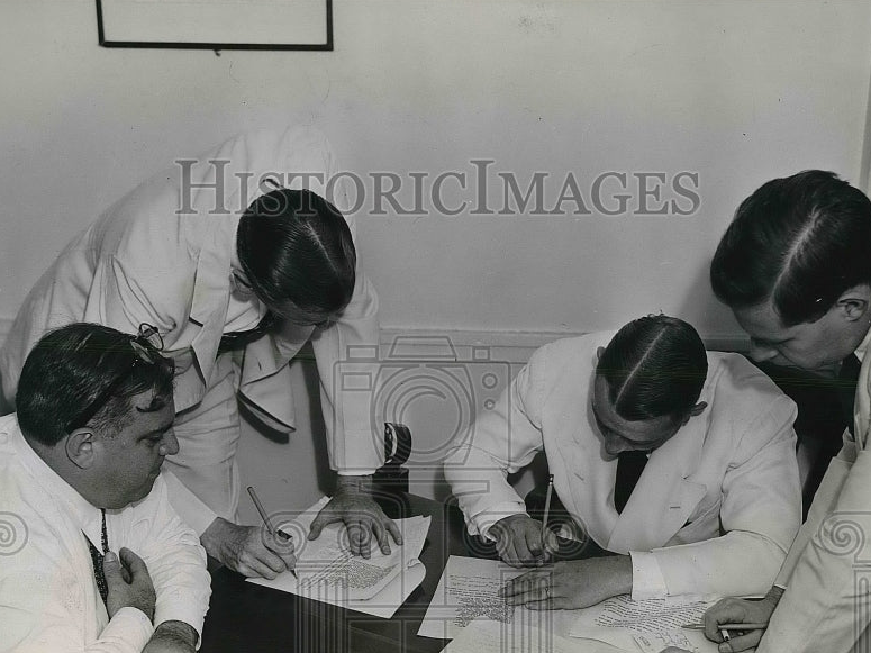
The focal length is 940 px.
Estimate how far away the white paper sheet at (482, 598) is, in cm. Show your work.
Edges: (430, 602), (576, 615)
Actual size: about 27.0 cm
Apparent size = sqrt((576 - 430)^2 + (615 - 602)^2) = 147 px
Depth = focal length * actual size / apparent size = 940 * 27.0 / 147 = 172.7 cm
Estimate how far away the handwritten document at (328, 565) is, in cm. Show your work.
Edges: (280, 529), (424, 566)
Actual size: about 28.6 cm
Apparent size = sqrt((424 - 280)^2 + (566 - 529)^2) = 149 px
Depth = focal length * actual size / apparent size = 940 * 28.6 / 149 = 180.4 cm
